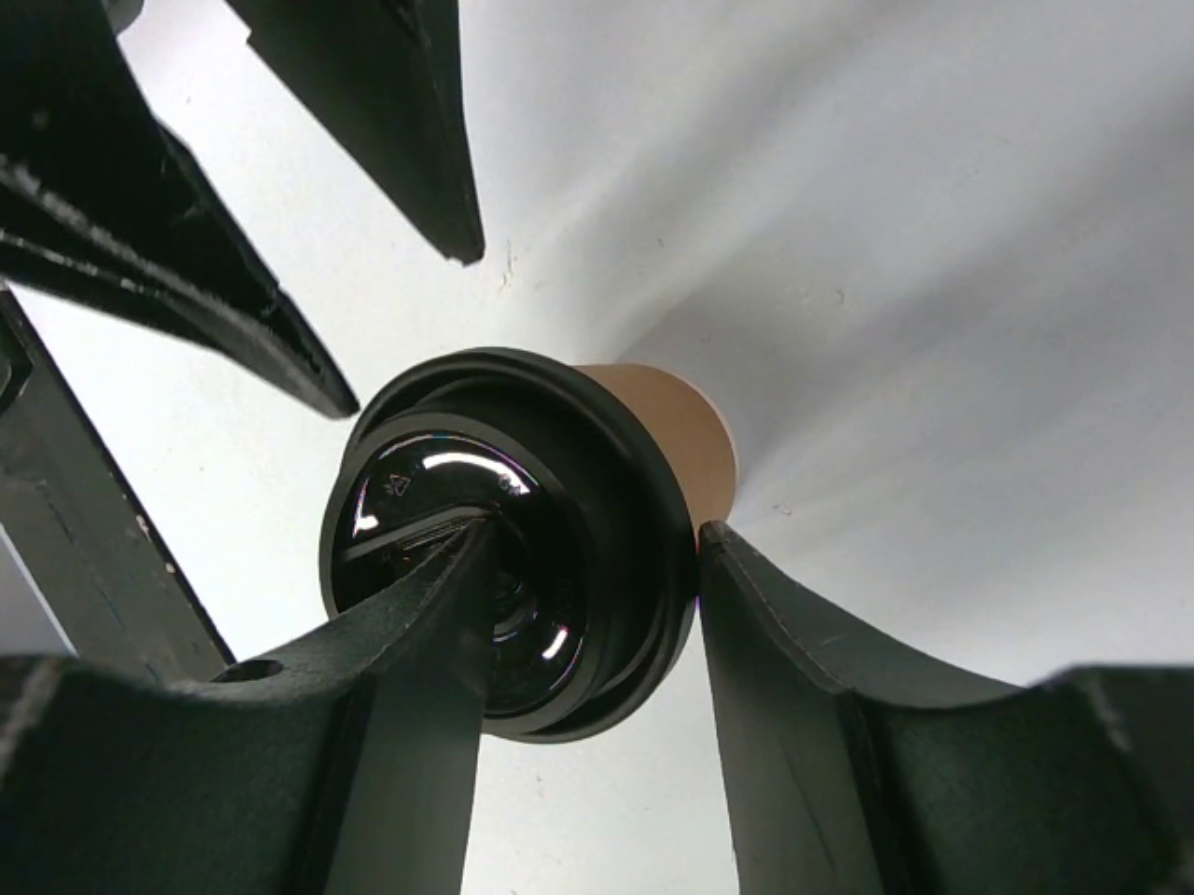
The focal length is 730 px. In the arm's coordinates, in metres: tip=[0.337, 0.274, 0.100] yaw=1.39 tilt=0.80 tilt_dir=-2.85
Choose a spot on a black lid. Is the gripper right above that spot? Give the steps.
Black lid: at (512, 558)
Where the gripper would land: (599, 535)
Offset right in the picture ≈ -0.015 m
Offset up in the picture ≈ -0.004 m
Picture right, in the arm's axes = (cos(yaw), sin(yaw)) = (cos(1.39), sin(1.39)) = (0.180, 0.984)
Picture up, in the arm's axes = (-sin(yaw), cos(yaw)) = (-0.984, 0.180)
Move = offset right · picture right + offset up · picture up = -0.015 · (0.180, 0.984) + (-0.004) · (-0.984, 0.180) = (0.001, -0.015) m
Target = tip + move = (0.337, 0.274) + (0.001, -0.015) = (0.338, 0.259) m
Length of the move = √(0.001² + (-0.015)²) = 0.015 m
Lined up (within 0.02 m)? 0.015 < 0.02, so yes
